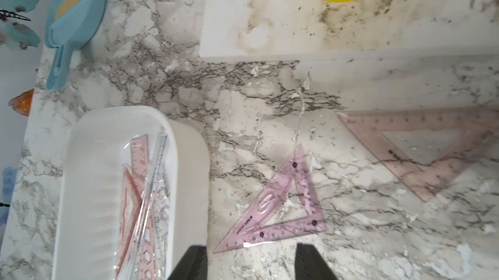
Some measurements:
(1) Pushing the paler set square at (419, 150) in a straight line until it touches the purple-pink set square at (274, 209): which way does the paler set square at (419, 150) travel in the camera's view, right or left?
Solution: left
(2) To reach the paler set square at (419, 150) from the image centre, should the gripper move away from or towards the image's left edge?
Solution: away from
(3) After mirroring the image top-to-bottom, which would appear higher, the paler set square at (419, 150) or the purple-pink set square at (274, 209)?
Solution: the purple-pink set square
